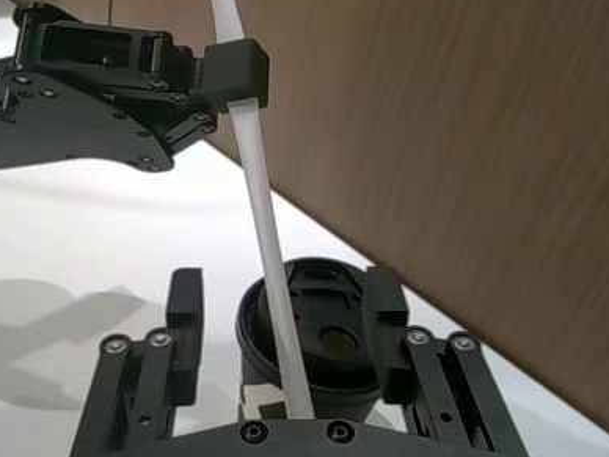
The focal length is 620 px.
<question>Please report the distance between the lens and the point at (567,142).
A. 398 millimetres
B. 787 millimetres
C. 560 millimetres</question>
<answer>A.</answer>
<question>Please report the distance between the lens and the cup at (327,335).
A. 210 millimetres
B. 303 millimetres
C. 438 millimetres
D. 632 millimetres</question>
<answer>B.</answer>
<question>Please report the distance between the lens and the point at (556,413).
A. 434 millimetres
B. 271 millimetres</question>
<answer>A.</answer>
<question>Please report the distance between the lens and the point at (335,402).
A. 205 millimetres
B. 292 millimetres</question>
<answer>B.</answer>
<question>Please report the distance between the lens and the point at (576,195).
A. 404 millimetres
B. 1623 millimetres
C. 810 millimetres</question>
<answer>A.</answer>
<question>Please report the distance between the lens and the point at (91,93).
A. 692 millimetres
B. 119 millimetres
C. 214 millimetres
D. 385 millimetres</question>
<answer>C.</answer>
